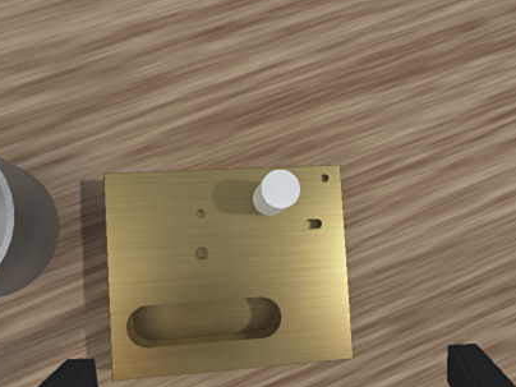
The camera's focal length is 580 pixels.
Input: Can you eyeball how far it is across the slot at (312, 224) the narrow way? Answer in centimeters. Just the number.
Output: 0.6
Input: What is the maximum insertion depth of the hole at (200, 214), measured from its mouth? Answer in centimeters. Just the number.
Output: 0.4
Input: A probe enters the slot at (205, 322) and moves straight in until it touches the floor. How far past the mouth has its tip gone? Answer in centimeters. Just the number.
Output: 2.9
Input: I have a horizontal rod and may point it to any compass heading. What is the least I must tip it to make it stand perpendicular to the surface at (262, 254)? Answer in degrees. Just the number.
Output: 90
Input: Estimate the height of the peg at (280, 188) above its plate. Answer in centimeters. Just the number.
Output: 4.4
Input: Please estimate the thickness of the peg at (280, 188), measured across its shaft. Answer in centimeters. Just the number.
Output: 1.9
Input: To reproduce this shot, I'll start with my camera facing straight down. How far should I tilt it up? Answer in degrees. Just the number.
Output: 9
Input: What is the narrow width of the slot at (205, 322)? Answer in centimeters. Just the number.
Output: 2.2
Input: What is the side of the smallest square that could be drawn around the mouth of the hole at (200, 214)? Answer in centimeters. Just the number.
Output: 0.5
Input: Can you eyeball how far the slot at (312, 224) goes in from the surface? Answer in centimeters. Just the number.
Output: 1.0
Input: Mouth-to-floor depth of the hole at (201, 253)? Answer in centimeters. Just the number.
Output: 0.7
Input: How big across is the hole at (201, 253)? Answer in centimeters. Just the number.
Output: 0.7
